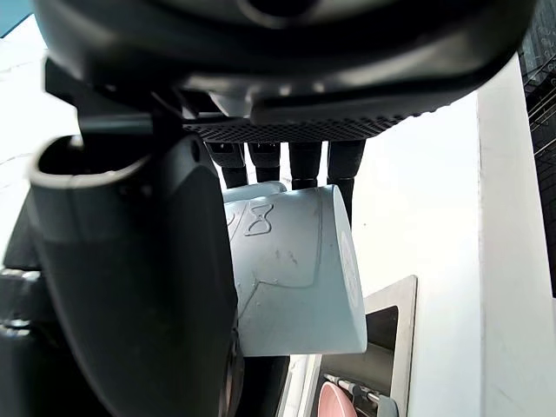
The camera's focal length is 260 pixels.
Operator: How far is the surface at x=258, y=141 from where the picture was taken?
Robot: 9.4 cm
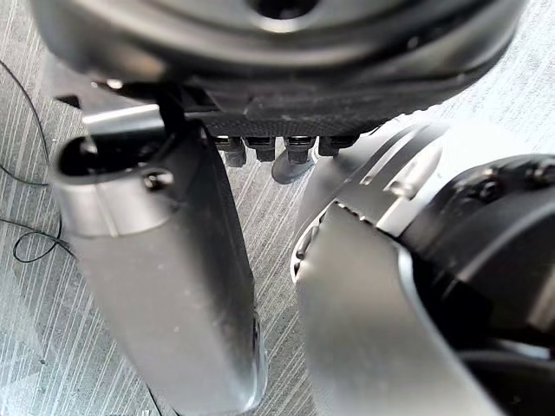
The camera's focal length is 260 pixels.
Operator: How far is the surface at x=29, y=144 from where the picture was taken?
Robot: 65.9 cm
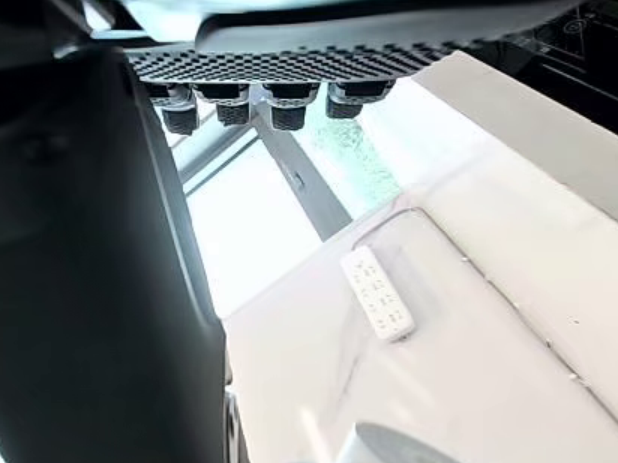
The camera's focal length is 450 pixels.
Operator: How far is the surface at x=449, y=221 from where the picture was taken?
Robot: 95.8 cm
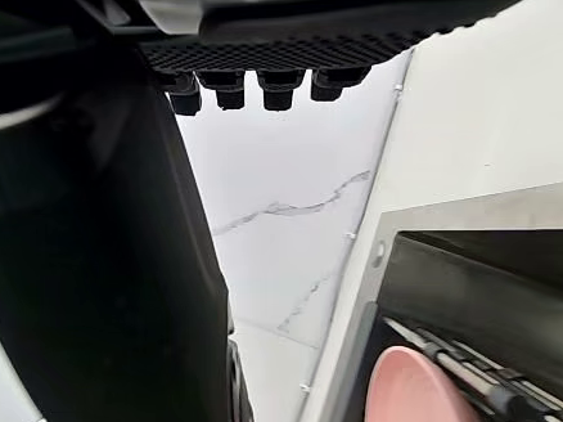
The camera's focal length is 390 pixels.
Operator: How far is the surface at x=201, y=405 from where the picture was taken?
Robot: 6.3 cm
